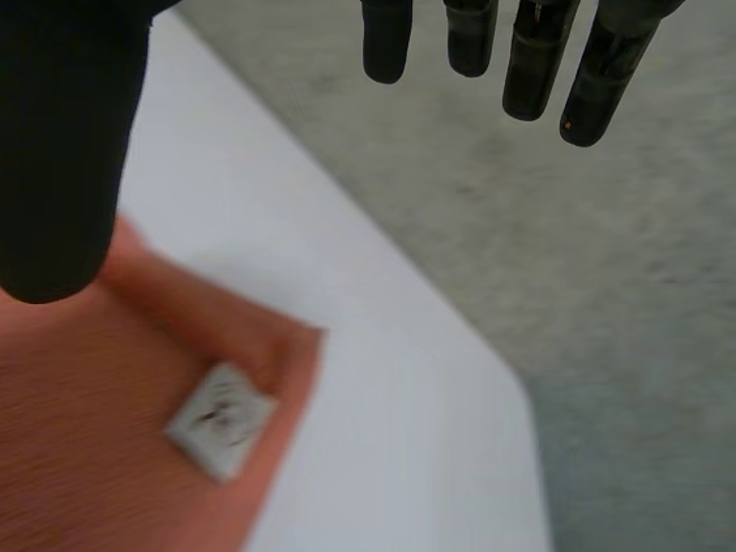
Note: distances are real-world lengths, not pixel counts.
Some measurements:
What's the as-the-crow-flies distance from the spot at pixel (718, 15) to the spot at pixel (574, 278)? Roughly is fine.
30 cm
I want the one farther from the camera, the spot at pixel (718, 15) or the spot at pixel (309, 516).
the spot at pixel (718, 15)
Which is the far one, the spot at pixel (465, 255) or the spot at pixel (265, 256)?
the spot at pixel (465, 255)
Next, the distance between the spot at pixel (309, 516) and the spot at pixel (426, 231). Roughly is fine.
41 cm
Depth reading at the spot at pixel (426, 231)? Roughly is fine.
62 cm
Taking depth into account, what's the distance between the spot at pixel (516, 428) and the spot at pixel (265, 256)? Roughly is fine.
33 cm
